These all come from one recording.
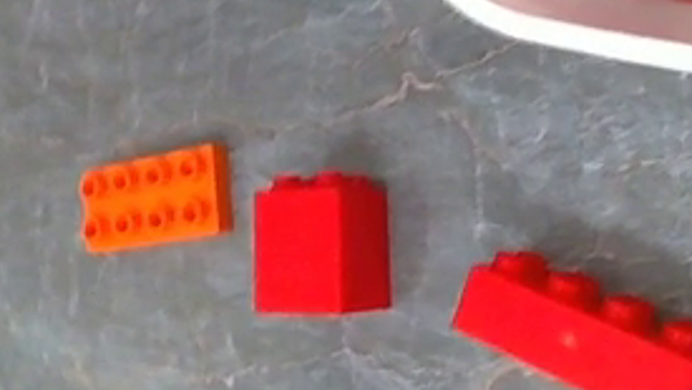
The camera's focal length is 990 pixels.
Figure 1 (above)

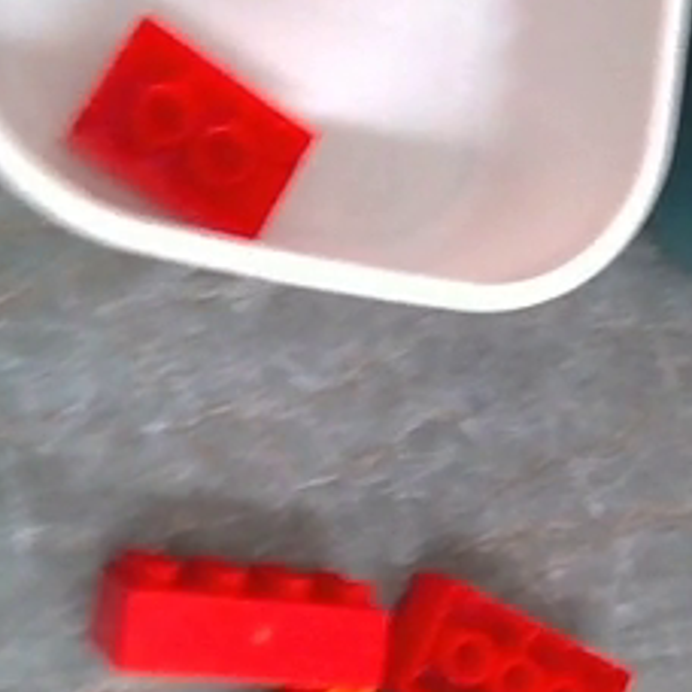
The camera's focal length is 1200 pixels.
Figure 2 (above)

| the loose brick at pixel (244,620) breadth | 2.7 centimeters |
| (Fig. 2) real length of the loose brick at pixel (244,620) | 6.7 centimeters |
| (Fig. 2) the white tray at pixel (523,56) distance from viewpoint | 32.6 centimeters |
